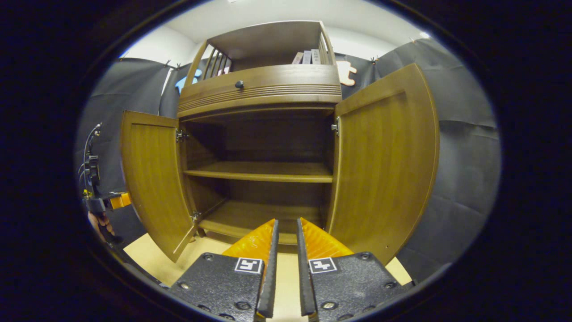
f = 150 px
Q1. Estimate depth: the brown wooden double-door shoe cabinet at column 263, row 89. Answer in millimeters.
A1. 346 millimeters.

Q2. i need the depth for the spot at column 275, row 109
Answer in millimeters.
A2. 363 millimeters.

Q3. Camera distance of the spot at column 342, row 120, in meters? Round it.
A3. 0.31 meters.

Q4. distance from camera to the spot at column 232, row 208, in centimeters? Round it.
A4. 70 centimeters.

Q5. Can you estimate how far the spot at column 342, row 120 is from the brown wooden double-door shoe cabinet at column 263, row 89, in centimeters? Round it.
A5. 23 centimeters.

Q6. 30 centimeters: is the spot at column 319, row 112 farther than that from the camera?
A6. Yes.

